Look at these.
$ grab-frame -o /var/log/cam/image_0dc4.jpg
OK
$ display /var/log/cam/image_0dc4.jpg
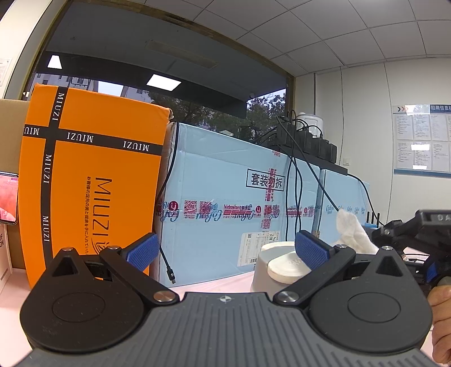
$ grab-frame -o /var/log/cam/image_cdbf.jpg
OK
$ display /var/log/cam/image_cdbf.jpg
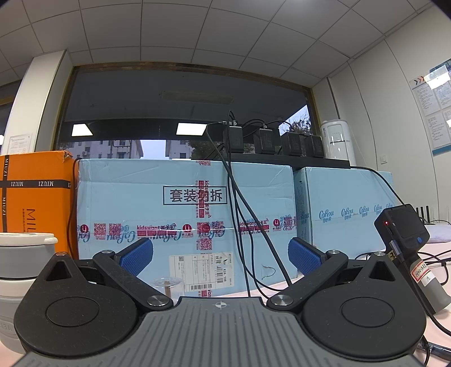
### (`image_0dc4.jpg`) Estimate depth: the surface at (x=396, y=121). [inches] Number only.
70.0

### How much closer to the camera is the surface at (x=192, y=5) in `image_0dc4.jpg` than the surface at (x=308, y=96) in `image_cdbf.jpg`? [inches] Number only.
48.5

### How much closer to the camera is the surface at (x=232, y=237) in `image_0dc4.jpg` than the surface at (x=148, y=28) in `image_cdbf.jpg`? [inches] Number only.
46.3

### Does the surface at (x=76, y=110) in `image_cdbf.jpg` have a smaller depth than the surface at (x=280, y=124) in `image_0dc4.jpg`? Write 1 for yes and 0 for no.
0

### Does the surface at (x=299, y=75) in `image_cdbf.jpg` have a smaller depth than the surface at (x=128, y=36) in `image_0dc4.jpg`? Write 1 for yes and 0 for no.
0

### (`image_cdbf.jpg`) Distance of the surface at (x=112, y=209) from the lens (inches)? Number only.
14.4

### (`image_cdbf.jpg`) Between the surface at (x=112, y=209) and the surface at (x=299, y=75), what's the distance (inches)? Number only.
121.1

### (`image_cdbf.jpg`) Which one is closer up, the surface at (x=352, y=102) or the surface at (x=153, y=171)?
surface at (x=153, y=171)

